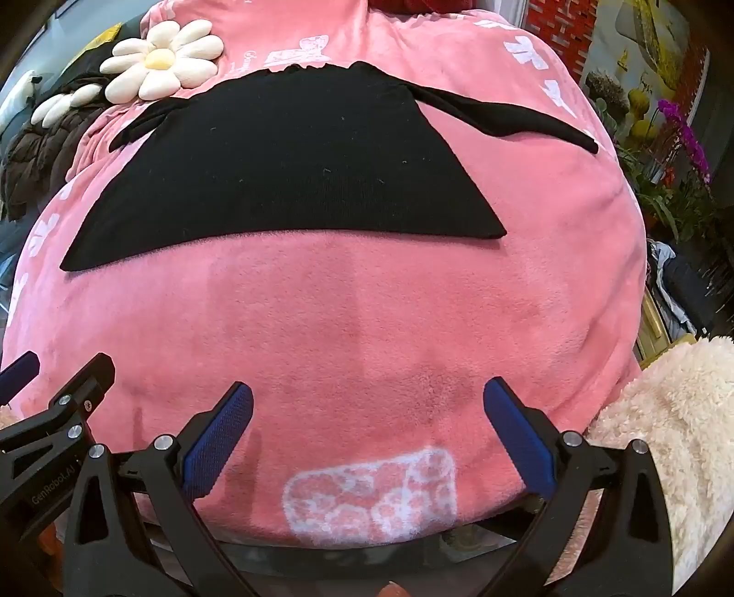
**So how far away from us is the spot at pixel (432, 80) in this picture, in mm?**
514mm.

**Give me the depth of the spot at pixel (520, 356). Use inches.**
6.1in.

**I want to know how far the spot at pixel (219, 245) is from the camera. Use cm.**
17.5cm.

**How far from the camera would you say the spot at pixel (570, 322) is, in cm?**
17.0cm.

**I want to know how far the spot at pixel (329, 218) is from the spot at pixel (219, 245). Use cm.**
8.1cm.

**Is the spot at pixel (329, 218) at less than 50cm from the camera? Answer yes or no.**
Yes.

